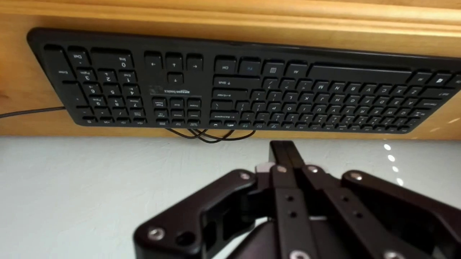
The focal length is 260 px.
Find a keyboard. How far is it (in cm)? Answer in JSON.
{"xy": [131, 80], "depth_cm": 26.3}
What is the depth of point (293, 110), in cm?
31.9
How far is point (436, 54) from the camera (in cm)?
27.4
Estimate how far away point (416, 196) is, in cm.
10.6
